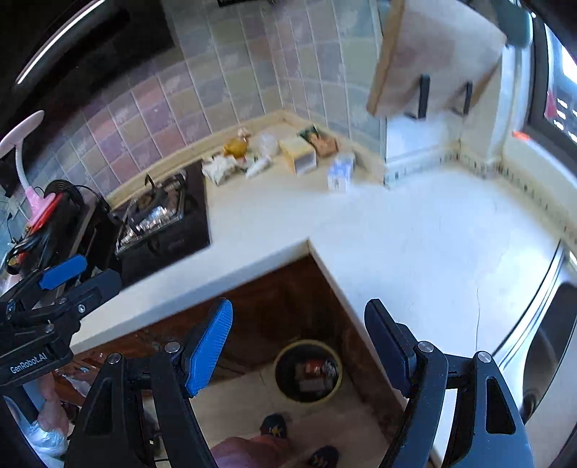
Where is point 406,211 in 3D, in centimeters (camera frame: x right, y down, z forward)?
(19.1, -6.2, 35.5)

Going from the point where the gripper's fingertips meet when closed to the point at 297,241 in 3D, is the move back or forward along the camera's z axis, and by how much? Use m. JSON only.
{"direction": "forward", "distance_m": 0.221}

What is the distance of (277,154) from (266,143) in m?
0.042

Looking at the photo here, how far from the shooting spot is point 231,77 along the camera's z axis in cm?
55.4

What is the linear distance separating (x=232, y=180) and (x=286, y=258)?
0.261 metres

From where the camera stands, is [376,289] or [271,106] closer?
[376,289]

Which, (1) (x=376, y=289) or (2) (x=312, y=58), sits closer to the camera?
(1) (x=376, y=289)

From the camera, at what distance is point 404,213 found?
1.160 feet

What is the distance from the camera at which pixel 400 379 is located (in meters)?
0.066

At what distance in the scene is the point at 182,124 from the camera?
0.600 meters

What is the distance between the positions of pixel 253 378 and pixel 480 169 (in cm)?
114.9

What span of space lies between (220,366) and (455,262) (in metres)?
0.789

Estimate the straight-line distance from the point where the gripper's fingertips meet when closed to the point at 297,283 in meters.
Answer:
0.339

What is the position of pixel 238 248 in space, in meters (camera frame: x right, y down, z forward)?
(-0.098, 0.002, 0.362)

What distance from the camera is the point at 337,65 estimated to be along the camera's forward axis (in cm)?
32.8

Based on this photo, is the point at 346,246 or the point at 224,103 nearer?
the point at 346,246

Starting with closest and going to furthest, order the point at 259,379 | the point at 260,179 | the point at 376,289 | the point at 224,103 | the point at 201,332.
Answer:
the point at 201,332 < the point at 376,289 < the point at 260,179 < the point at 224,103 < the point at 259,379

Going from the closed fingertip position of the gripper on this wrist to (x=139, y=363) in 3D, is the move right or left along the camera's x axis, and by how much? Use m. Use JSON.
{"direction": "left", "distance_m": 0.064}

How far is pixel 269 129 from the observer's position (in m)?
0.687

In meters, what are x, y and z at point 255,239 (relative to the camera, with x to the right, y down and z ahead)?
(-0.071, -0.013, 0.368)

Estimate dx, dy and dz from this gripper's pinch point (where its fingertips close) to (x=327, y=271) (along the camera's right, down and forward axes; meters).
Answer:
(0.041, -0.002, 0.184)

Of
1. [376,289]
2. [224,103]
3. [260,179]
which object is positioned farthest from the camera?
[224,103]

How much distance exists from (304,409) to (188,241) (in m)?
0.853

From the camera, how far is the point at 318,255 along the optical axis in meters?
0.328

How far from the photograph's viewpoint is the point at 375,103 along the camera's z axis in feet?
0.838

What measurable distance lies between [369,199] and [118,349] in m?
0.666

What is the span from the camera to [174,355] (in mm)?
67
